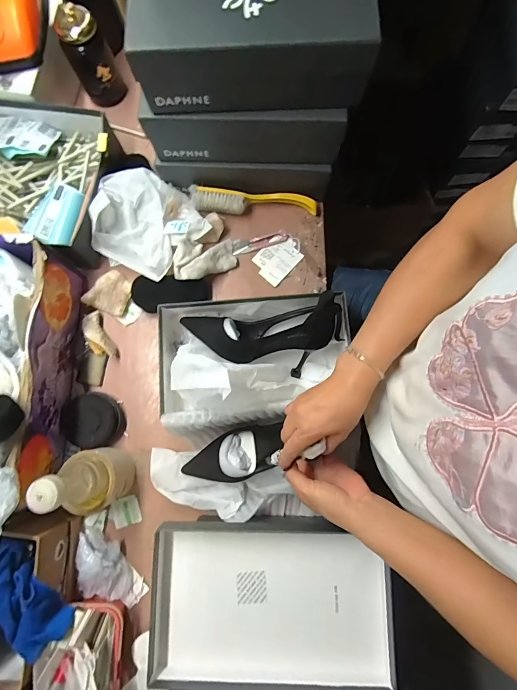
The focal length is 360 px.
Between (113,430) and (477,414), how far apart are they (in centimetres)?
53.7

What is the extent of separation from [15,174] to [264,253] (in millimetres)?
456

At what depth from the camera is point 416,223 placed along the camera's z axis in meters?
1.111

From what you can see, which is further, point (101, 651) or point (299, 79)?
point (101, 651)

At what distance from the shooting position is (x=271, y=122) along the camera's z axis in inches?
20.23

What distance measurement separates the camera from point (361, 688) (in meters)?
0.441

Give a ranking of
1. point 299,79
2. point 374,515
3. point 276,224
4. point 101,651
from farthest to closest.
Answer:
point 276,224 > point 101,651 > point 299,79 > point 374,515

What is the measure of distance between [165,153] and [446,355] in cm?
51.9

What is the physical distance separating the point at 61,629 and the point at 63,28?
0.920m

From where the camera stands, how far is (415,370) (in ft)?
1.251

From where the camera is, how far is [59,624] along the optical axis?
496 millimetres

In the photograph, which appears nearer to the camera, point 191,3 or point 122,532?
point 191,3

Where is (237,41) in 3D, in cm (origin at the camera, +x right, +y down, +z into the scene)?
(-2.4, -34.5, 41.3)

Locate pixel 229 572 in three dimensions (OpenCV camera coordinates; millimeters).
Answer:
(-39, 311, 497)

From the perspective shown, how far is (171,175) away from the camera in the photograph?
0.639 meters

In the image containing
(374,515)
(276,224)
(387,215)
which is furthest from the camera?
(387,215)

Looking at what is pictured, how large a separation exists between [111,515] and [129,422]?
0.499ft

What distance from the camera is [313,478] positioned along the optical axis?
1.607ft

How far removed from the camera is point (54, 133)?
0.683 m

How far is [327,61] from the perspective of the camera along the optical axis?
43.3 cm

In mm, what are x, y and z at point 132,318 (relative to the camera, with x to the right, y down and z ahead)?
(-228, -48, 656)

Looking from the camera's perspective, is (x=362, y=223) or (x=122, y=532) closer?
(x=122, y=532)

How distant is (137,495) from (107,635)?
187 mm
